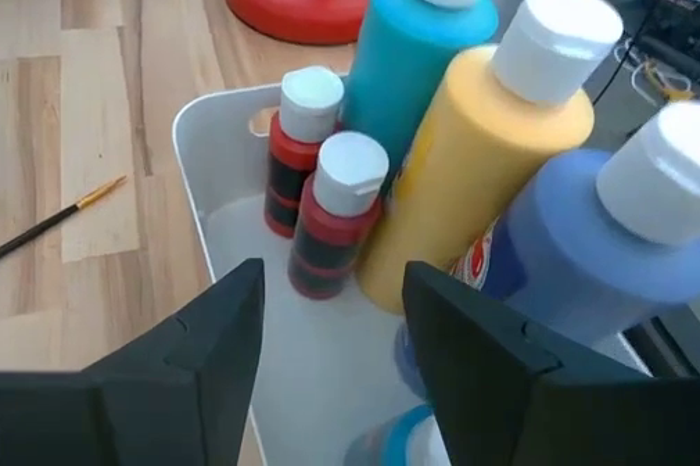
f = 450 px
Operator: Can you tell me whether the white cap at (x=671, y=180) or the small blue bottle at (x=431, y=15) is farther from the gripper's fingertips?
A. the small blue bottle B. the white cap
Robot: A
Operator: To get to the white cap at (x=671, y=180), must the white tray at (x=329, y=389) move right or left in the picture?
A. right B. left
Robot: A
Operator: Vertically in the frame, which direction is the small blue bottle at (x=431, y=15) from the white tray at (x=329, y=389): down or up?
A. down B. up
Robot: B
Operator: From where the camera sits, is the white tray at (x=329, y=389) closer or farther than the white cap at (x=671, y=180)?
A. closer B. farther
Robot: B
